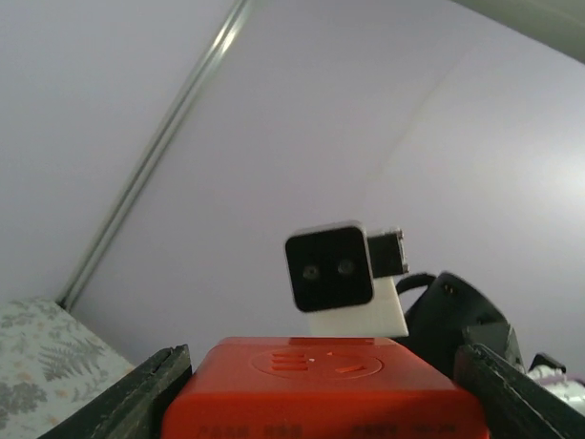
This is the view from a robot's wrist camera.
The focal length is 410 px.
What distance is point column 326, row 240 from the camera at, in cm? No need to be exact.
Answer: 21 cm.
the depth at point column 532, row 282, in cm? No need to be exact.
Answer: 72 cm.
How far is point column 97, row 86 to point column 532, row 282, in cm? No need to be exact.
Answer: 82 cm.
